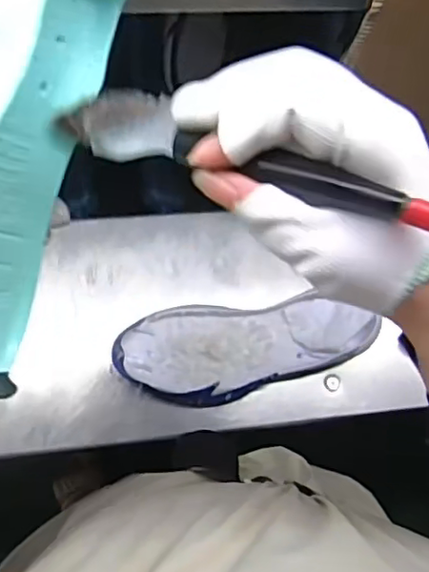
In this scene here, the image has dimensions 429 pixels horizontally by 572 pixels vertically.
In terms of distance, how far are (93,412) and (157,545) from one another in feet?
1.14

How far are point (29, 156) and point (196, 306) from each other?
36.2cm

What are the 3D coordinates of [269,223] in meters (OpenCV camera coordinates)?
(0.022, -0.024, 0.256)

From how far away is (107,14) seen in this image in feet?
0.94

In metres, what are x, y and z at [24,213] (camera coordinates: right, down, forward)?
(-0.087, -0.033, 0.298)

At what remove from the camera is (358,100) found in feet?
0.82

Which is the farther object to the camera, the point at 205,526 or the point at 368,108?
the point at 205,526

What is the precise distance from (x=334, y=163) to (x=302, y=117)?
0.070 feet

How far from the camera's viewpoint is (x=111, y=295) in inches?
25.73

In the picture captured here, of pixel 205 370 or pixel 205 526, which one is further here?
pixel 205 370

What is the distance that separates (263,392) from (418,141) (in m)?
0.44

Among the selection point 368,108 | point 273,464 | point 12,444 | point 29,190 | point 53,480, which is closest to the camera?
point 368,108

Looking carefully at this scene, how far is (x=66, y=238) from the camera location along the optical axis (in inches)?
25.65

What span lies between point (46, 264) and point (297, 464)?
323mm

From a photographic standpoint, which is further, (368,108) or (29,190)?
(29,190)

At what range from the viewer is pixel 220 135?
0.826ft

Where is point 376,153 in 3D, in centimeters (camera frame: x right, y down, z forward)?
(6.1, -4.9, 24.3)

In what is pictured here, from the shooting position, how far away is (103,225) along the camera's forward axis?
66.5 centimetres

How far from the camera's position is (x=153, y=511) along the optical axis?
348mm

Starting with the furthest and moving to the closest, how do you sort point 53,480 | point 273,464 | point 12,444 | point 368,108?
point 53,480 → point 12,444 → point 273,464 → point 368,108

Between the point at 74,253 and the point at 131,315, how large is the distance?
0.08 meters

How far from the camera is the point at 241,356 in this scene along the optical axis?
0.63 m

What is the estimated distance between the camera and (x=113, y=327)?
64.6 centimetres
